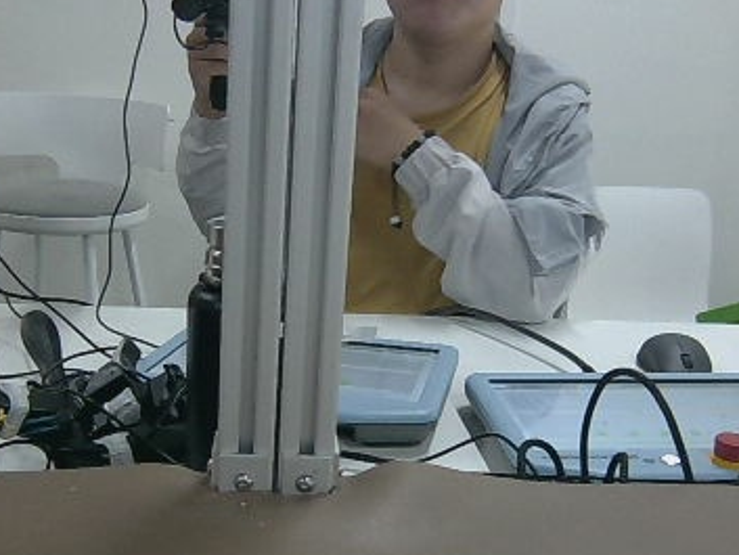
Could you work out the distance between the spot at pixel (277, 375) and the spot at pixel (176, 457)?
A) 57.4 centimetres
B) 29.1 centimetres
B
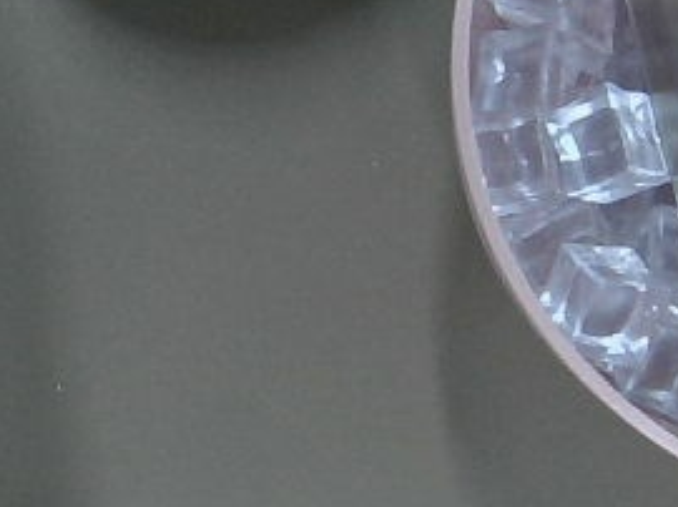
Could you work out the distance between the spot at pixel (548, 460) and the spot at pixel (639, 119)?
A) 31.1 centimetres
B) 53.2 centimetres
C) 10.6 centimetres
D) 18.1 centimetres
C
